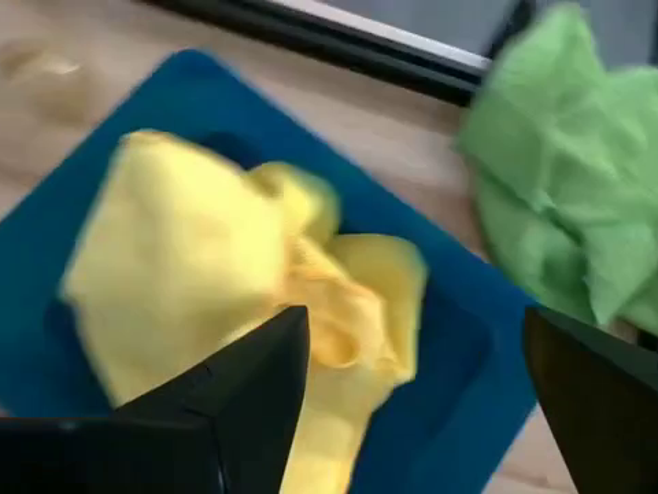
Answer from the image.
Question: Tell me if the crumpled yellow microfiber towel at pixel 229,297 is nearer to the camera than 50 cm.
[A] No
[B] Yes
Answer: [B]

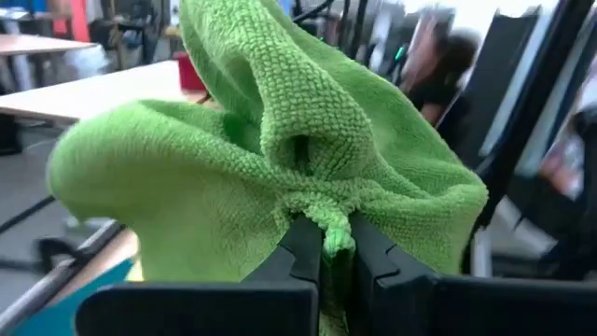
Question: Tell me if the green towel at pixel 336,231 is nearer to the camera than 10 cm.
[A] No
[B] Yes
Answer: [B]

